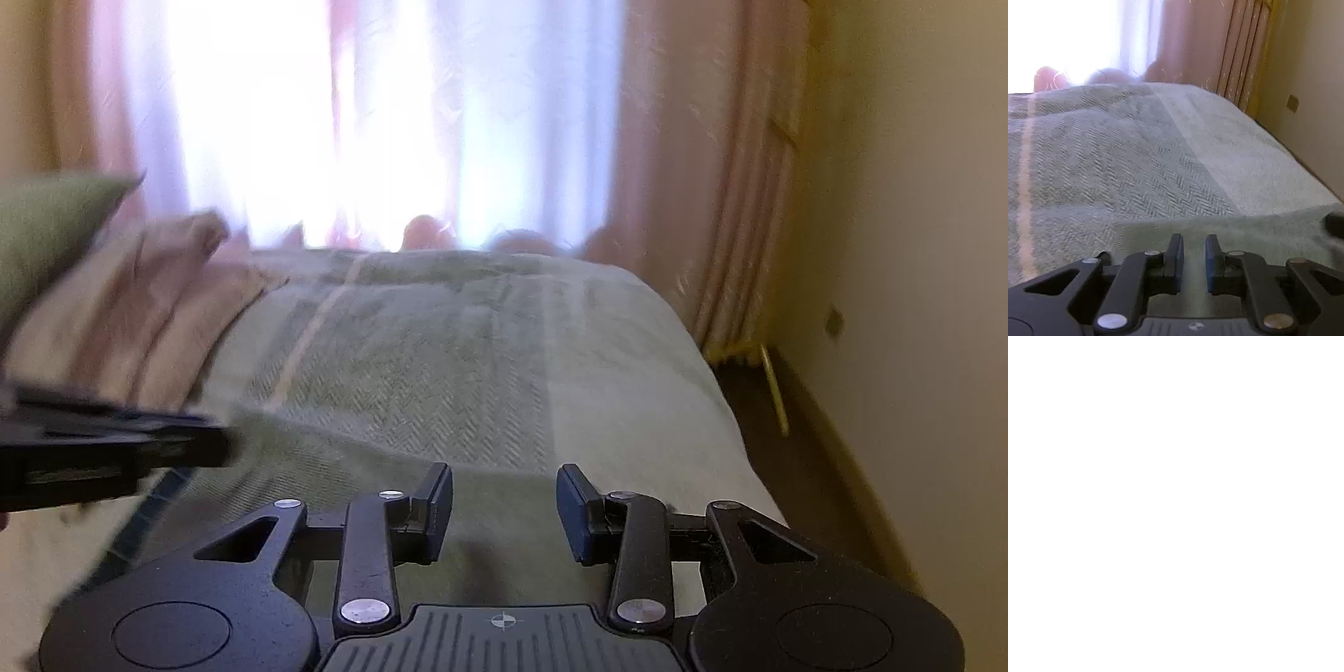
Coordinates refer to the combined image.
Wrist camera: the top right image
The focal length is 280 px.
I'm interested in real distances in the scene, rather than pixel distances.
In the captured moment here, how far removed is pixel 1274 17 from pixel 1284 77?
1.200 feet

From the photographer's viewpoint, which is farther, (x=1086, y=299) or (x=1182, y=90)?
(x=1182, y=90)

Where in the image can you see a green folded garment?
[1242, 235]

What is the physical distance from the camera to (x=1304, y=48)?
1320mm

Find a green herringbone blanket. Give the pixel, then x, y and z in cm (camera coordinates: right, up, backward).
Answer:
(1112, 166), at (-10.8, 0.3, -47.8)

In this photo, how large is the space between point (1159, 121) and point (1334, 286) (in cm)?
55.4

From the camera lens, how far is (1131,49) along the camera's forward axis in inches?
47.70

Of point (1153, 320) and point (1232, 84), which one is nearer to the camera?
point (1153, 320)

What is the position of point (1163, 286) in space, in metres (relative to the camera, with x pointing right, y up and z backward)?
(-0.005, -0.041, -0.093)

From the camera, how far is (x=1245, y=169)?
50.5 cm

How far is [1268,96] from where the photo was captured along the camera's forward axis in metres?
1.652

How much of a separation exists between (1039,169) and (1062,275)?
422mm

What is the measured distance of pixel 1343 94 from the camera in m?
1.162

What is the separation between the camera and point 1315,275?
8.0cm

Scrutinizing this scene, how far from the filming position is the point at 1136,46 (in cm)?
120.9

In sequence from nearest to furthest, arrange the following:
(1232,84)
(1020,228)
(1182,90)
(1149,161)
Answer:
(1020,228), (1149,161), (1182,90), (1232,84)

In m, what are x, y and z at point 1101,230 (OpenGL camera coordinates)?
(-0.102, -0.084, -0.373)

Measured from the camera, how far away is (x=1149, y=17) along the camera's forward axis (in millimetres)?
1150

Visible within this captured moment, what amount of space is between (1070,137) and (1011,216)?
211 mm
